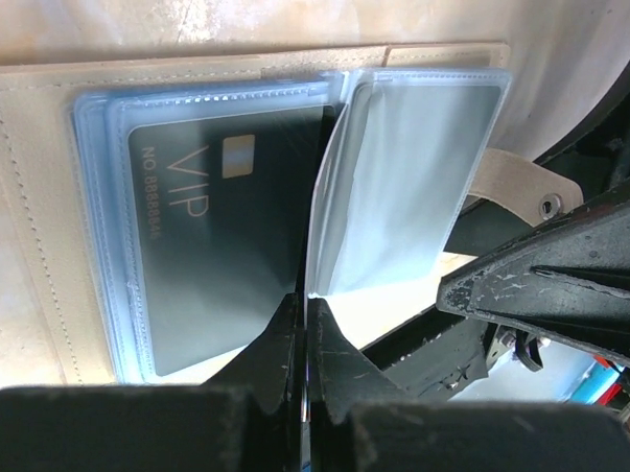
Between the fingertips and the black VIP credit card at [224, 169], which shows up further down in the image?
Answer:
The fingertips
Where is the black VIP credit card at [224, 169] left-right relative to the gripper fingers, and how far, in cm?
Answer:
Left: 2.2 cm
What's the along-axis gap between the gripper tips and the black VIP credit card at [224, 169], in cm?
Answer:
1.5 cm
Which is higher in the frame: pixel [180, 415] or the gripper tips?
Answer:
The gripper tips
